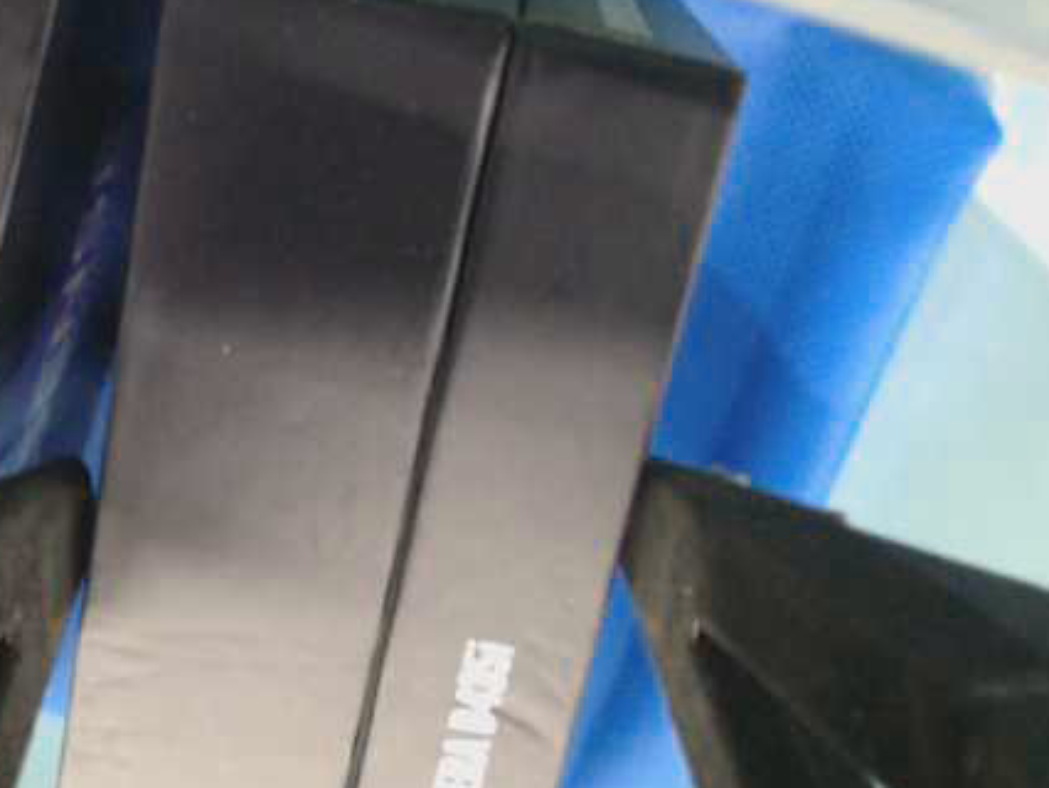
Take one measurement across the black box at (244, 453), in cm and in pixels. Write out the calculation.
Actual size ≈ 2.8 cm
Edge pixels: (114, 432), (412, 482)
Size in pixels = √((412 - 114)² + (482 - 432)²) = 302 px
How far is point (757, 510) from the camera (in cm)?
13.6
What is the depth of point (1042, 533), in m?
0.190
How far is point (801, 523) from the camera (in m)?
0.130
